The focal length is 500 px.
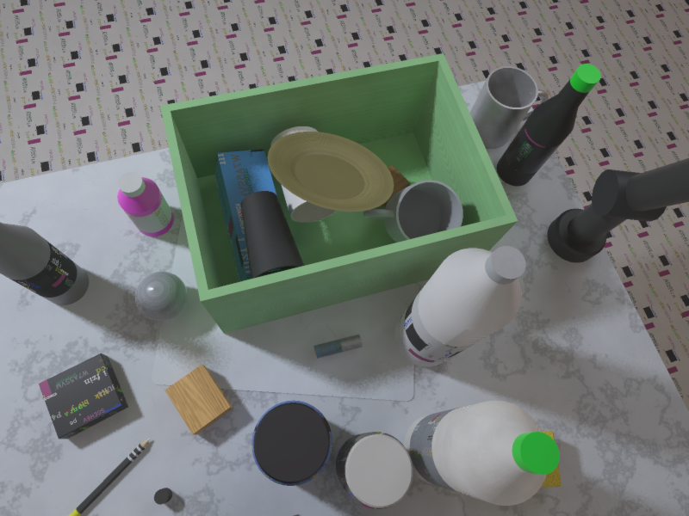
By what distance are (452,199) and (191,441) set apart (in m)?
0.47

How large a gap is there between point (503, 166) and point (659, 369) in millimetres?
378

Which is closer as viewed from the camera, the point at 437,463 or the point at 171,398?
the point at 437,463

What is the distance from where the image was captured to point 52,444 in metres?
0.63

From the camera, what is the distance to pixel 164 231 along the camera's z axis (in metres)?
0.73

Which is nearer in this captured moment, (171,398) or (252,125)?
(171,398)

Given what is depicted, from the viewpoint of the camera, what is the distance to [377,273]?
0.64m

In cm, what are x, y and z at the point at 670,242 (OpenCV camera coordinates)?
(115.5, -5.6, 175.9)

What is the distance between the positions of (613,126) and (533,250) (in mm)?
1450

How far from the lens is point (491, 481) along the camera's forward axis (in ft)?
1.35

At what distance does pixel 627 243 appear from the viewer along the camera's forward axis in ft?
5.72

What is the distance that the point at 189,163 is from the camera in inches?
27.13

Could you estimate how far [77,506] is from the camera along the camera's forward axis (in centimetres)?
60.6

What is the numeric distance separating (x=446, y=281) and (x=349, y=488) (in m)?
0.25

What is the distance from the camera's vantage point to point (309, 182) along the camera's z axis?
0.62m

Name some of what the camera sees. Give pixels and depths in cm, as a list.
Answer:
- mug (509, 93): 81.0 cm
- bottle (145, 205): 65.7 cm
- ball (161, 296): 63.9 cm

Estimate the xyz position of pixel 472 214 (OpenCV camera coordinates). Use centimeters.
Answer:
(17.7, -6.0, 68.9)

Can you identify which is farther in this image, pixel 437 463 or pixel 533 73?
pixel 533 73
